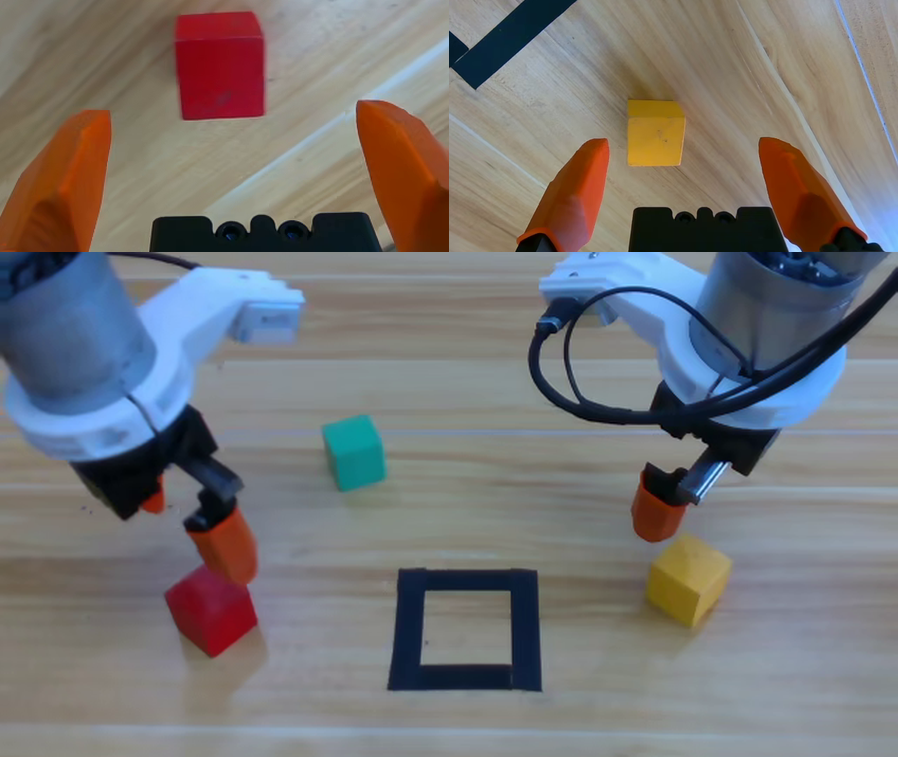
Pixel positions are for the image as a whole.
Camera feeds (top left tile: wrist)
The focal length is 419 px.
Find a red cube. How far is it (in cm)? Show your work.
Location: (220, 65)
Edge pixels: (176, 67), (264, 64)
Size in pixels = sqrt((264 - 176)^2 + (67 - 64)^2) = 88 px
Real size: about 3.9 cm
Depth = focal length * real size / size in pixels = 419 * 3.9 / 88 = 18.6 cm
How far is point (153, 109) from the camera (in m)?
0.240
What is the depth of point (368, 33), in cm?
22.0
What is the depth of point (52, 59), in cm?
22.6
